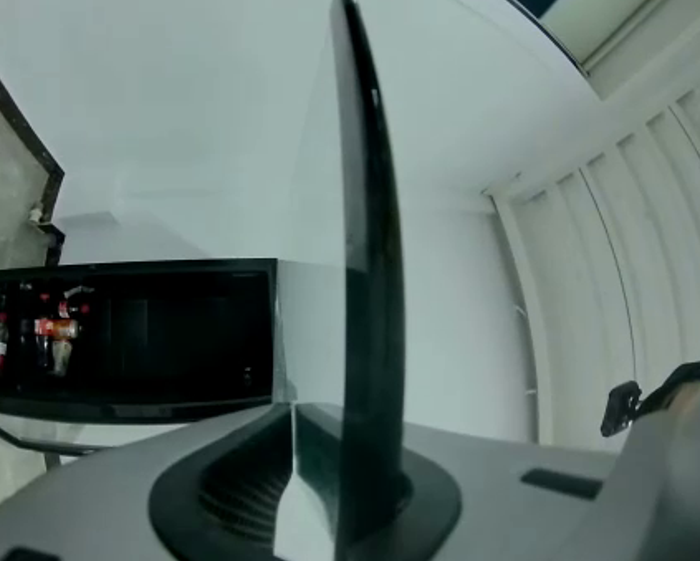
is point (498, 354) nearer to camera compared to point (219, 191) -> no
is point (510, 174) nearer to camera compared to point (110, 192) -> no
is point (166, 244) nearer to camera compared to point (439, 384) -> yes
